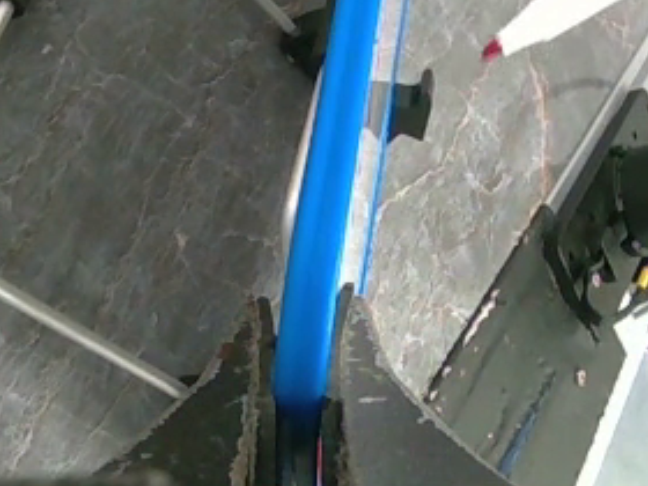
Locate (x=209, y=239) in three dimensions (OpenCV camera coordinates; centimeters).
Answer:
(-3.9, -0.1, 30.8)

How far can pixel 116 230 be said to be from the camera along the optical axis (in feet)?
0.916

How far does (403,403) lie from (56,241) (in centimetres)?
18.3

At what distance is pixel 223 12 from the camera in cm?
32.8

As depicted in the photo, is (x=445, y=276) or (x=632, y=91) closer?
(x=445, y=276)

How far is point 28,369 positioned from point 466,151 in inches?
10.18

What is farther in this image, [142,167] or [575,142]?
[575,142]

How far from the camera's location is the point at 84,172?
273 millimetres

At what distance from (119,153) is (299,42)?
0.101 meters

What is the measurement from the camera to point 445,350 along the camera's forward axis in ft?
1.330

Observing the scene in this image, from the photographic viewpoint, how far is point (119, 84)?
0.941 feet

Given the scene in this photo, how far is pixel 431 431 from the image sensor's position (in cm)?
9.4

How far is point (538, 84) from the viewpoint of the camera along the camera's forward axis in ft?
1.688

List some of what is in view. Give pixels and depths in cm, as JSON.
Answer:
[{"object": "blue strip", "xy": [369, 40], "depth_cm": 11.4}]

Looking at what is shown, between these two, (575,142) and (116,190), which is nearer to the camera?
(116,190)

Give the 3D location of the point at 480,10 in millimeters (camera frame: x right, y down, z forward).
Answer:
(83, -123, 476)

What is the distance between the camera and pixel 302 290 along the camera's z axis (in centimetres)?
10.4

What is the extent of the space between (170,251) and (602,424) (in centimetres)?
30.9
